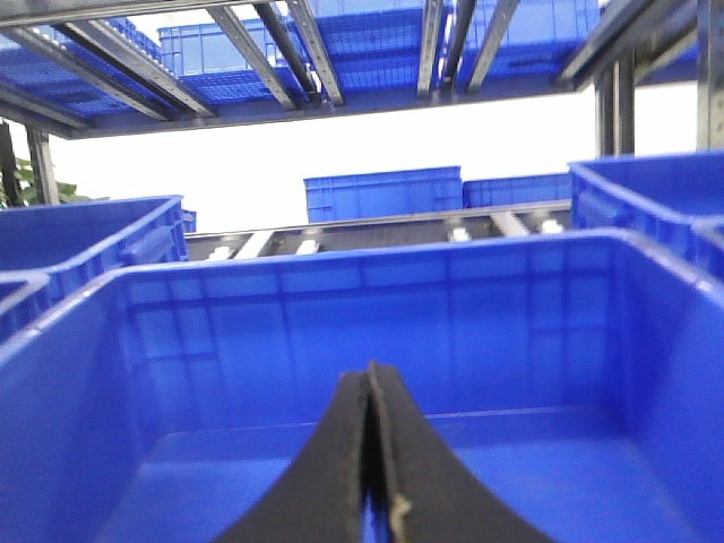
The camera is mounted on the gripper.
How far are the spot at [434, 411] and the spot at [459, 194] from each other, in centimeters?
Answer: Around 108.3 cm.
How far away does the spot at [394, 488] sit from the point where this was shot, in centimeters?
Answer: Roughly 7.3 cm.
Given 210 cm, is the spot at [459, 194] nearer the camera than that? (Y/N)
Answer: Y.
